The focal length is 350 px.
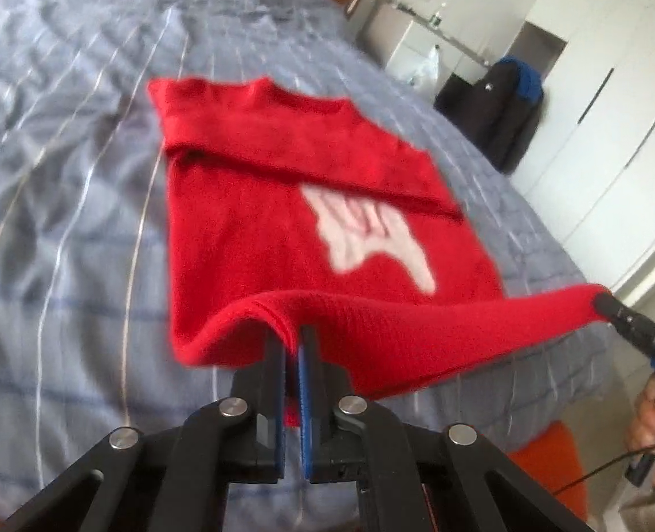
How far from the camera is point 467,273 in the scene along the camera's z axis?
354 mm

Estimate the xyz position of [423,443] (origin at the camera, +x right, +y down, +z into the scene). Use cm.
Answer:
(2.3, 4.2, 7.4)

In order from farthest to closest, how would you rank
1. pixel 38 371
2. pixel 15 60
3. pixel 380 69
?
pixel 380 69
pixel 15 60
pixel 38 371

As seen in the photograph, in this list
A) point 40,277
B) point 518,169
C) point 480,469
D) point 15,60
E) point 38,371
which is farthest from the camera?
point 518,169

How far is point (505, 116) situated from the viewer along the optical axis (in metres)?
1.80

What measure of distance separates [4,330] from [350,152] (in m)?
0.36

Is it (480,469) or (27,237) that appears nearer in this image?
(480,469)

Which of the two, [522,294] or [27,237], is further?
[522,294]

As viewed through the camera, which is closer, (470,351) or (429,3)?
(470,351)

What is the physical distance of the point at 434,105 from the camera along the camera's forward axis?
1.86 metres

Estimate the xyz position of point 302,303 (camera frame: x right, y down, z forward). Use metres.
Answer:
(-0.009, 0.013, 0.126)

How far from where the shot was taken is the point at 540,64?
6.164 ft

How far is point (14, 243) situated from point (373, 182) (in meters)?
0.33

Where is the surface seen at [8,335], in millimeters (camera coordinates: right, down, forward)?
(-160, 39, 123)

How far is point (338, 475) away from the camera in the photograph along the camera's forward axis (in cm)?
6.8

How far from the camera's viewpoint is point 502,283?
392mm

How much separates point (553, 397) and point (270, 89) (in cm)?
53.1

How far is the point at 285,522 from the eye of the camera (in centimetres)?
16.6

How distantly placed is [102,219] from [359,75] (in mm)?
746

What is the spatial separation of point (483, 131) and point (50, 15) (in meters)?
2.06

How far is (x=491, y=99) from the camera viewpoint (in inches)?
67.44

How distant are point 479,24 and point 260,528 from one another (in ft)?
9.11

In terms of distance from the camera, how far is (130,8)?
535 millimetres
